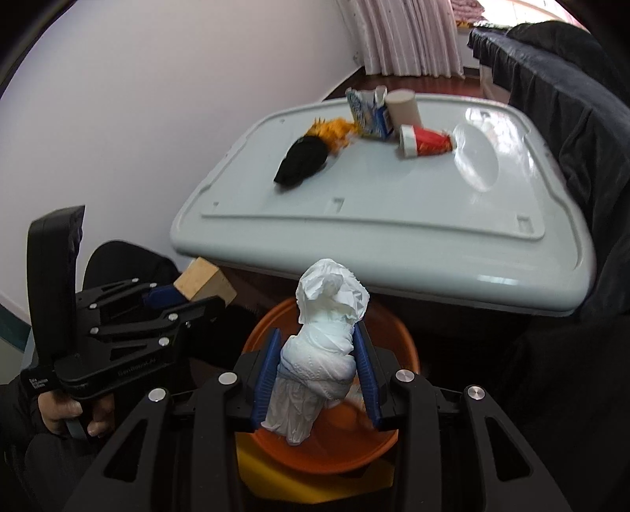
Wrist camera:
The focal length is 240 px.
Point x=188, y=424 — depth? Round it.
The depth of point x=188, y=424 is 0.06 m.
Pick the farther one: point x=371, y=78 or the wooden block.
Between the wooden block and point x=371, y=78, the one that lies farther from the camera is point x=371, y=78.
